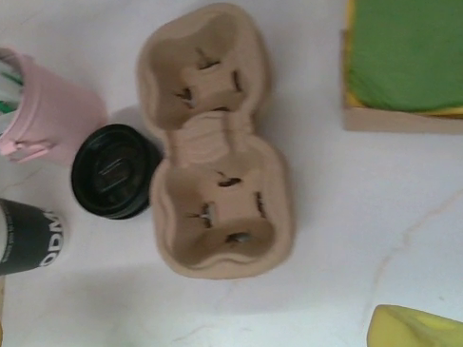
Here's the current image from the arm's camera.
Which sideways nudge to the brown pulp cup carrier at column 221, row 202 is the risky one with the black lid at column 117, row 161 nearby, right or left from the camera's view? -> Left
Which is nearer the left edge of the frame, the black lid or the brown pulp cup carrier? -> The black lid
